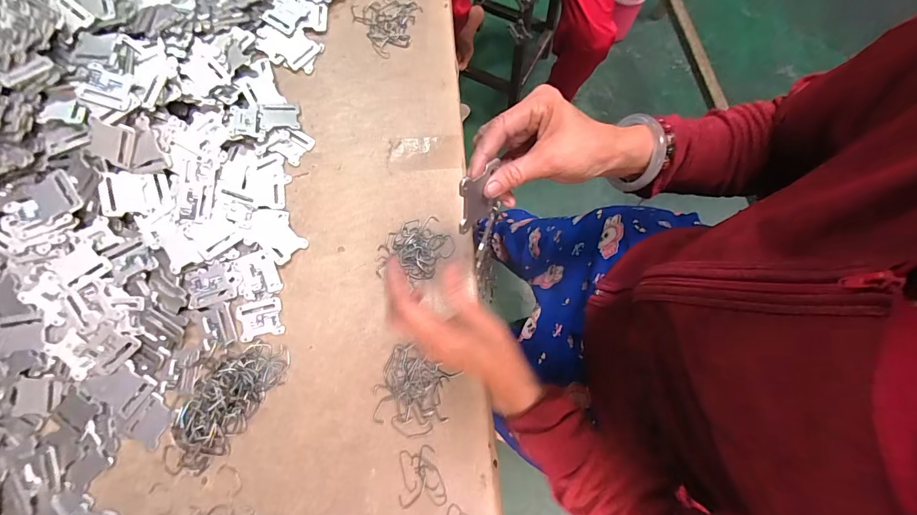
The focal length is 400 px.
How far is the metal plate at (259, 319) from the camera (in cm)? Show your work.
Opposite edges: (235, 319), (282, 309)
Real size ≈ 5.6 cm
Apparent size = √((282 − 235)² + (319 − 309)²) = 48 px
Distance = focal length × real size ÷ apparent size = 400 × 5.6 ÷ 48 = 46.7 cm
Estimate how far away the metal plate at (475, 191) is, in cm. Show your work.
Opposite edges: (499, 159), (460, 233)
Real size ≈ 6.3 cm
Apparent size = √((499 − 460)² + (233 − 159)²) = 84 px
Distance = focal length × real size ÷ apparent size = 400 × 6.3 ÷ 84 = 30.0 cm
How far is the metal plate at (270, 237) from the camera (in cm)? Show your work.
Opposite edges: (253, 211), (290, 259)
Real size ≈ 7.4 cm
Apparent size = √((290 − 253)² + (259 − 211)²) = 61 px
Distance = focal length × real size ÷ apparent size = 400 × 7.4 ÷ 61 = 48.5 cm
